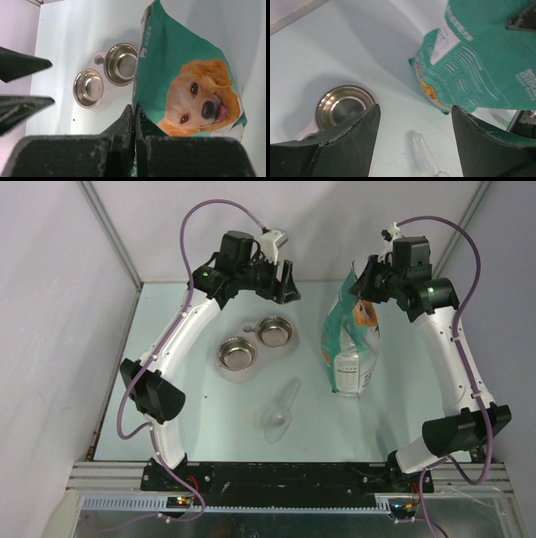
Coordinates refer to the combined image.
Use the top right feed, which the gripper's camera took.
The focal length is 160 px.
tool tip to the bag at pixel (495, 70) along axis = 7 cm.
end effector lateral offset to the bag at pixel (495, 70) = Right 11 cm.
